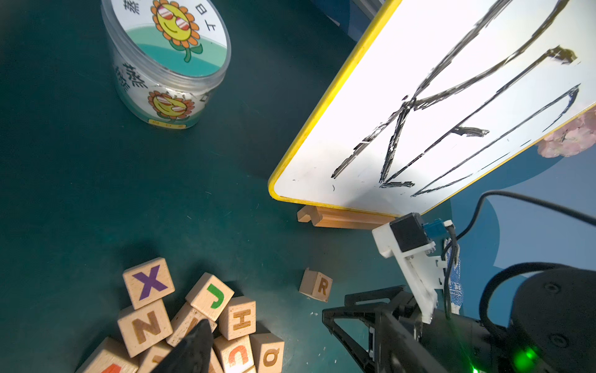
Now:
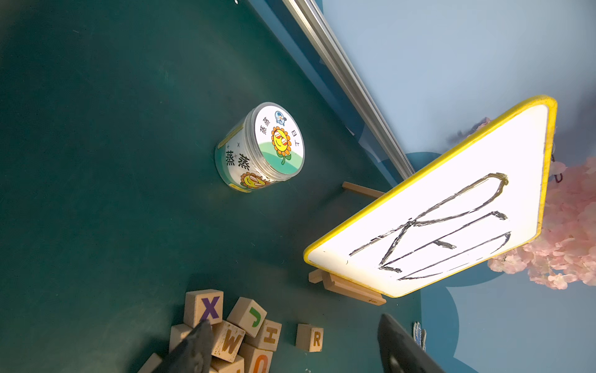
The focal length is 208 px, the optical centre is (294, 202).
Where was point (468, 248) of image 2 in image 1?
[507, 130]
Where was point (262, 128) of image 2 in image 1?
[128, 3]
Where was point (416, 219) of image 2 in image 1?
[416, 96]
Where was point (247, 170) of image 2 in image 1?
[146, 88]
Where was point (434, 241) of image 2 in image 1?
[453, 130]
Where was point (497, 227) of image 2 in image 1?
[555, 82]
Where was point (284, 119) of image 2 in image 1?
out of view
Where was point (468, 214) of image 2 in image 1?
[506, 65]
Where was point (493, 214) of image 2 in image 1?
[550, 54]
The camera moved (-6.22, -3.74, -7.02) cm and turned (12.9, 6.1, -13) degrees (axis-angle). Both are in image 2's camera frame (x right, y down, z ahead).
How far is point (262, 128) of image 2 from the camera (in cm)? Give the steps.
Match in image 1: (128, 3)
Lens distortion: small, but non-square pixels can throw off triangulation
Depth ~ 21.9 cm
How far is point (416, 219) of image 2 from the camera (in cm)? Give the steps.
Match in image 1: (416, 96)
Lens distortion: small, but non-square pixels can throw off triangulation
Depth ~ 26.0 cm
